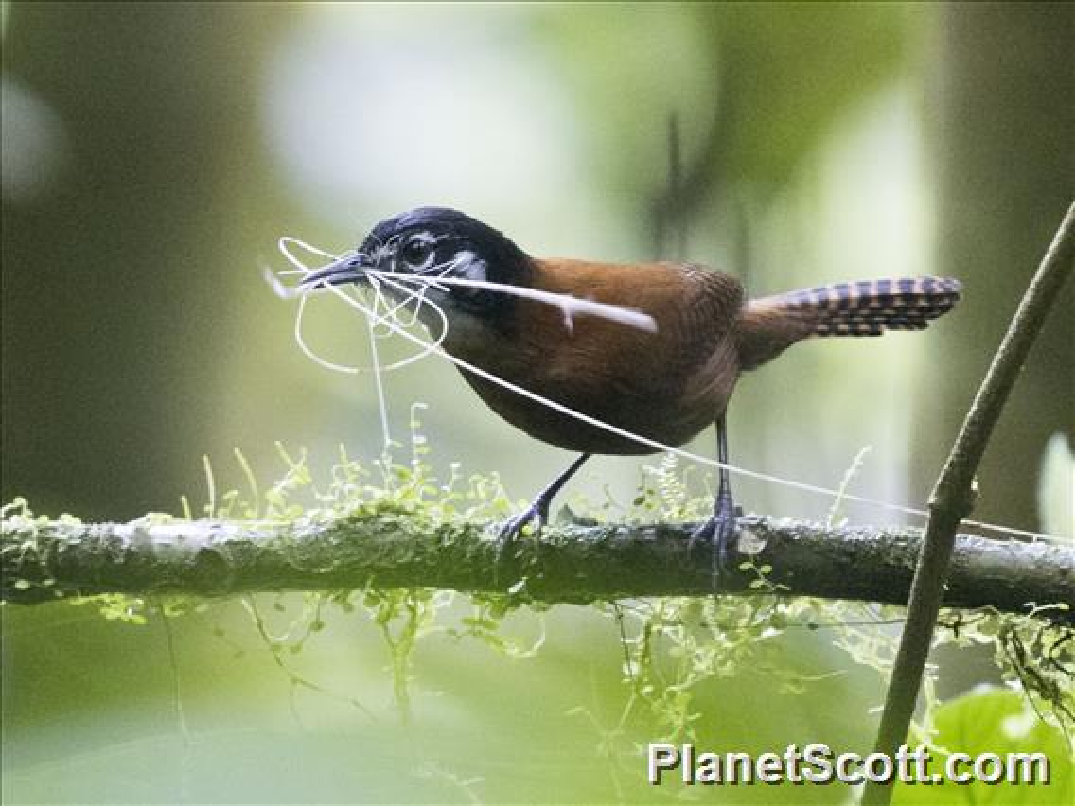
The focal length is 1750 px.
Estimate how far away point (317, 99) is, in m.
0.46
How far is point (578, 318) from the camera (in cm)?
35.4
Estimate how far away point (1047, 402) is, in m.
0.40
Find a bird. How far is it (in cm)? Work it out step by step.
Pixel: (608, 349)
Opposite edges: (301, 286), (949, 309)
Apparent size = √((949 − 301)² + (309 − 286)²) = 648 px
Physical size ≈ 13.3 cm
Depth = focal length × physical size / apparent size = 1750 × 13.3 / 648 = 35.9 cm
